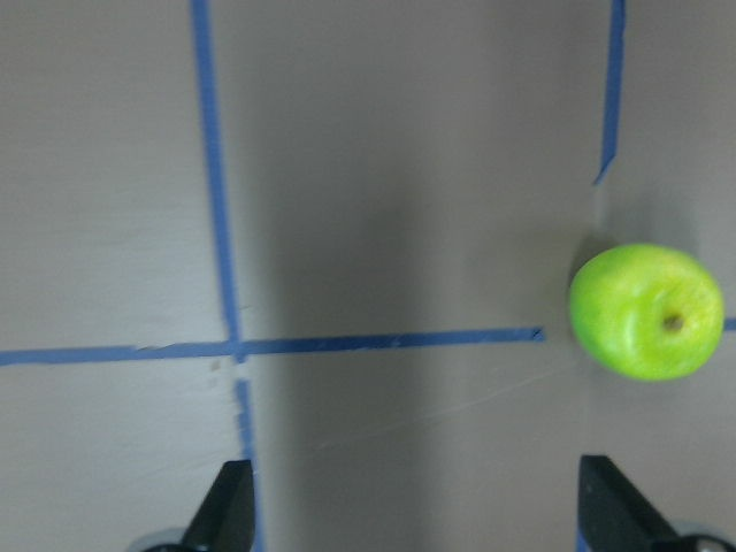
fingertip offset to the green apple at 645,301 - 14.2 cm right, 2.8 cm up, 14.7 cm forward
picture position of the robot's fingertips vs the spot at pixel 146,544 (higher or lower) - higher
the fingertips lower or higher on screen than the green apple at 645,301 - lower
